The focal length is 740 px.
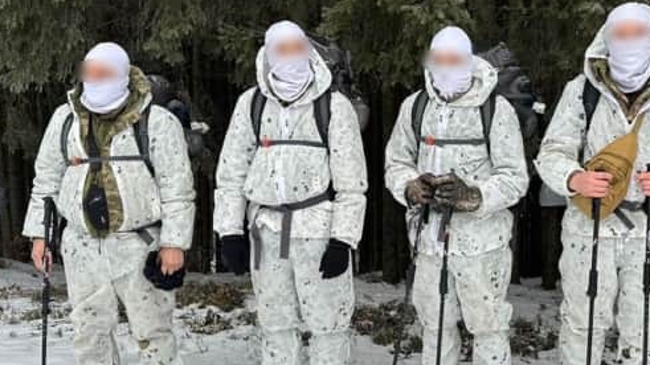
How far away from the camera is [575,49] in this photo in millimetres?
6381

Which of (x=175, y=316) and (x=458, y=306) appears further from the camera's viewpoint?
(x=175, y=316)

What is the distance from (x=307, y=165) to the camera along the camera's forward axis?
471cm

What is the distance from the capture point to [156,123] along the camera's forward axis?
5.00m

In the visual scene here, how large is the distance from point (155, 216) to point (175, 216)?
0.50ft

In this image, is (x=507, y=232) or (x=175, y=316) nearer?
(x=507, y=232)

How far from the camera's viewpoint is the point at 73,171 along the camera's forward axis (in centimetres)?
502

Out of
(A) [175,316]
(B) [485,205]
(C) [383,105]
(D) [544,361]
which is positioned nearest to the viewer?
(B) [485,205]

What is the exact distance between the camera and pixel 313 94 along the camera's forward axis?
4736 mm

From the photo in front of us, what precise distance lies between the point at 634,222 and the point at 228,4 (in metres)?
4.89

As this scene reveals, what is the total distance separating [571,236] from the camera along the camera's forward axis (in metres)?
4.55

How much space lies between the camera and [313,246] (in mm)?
4693

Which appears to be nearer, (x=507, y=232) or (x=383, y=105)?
(x=507, y=232)

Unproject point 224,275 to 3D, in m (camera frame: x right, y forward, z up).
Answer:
(-1.65, 12.31, -1.54)

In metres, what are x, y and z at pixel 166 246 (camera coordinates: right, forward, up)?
(-1.04, 4.94, -0.42)

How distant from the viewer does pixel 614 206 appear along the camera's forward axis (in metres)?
4.31

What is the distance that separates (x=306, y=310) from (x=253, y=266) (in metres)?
0.45

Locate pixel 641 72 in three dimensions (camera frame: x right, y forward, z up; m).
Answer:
(1.88, 4.34, 0.66)

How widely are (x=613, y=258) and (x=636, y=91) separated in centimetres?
101

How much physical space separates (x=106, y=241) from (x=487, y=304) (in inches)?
99.0

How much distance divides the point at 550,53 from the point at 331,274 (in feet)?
11.5

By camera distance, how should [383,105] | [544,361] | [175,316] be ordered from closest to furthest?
[544,361], [175,316], [383,105]

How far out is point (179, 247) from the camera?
494 cm
